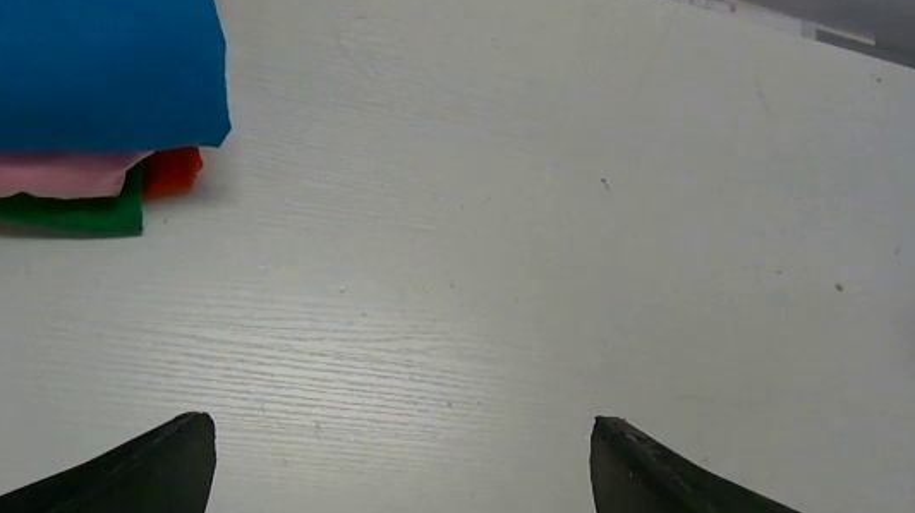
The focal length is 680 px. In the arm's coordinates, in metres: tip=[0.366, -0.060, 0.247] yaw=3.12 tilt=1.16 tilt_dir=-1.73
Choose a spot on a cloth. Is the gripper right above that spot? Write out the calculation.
Cloth: pixel (36, 43)
Where the gripper would land: (283, 488)
Offset right in the image ≈ -0.124 m
Offset up in the image ≈ 0.173 m
Image right, in the arm's axes = (cos(yaw), sin(yaw)) = (cos(3.12), sin(3.12)) = (-1.000, 0.022)
Image up, in the arm's axes = (-sin(yaw), cos(yaw)) = (-0.022, -1.000)
Move = offset right * image right + offset up * image up = -0.124 * (-1.000, 0.022) + 0.173 * (-0.022, -1.000) = (0.120, -0.176) m
Target = tip + move = (0.366, -0.060) + (0.120, -0.176) = (0.486, -0.236) m
Length of the move = sqrt(0.120^2 + (-0.176)^2) = 0.213 m
Lined up (within 0.02 m)? 0.213 >= 0.02, so no
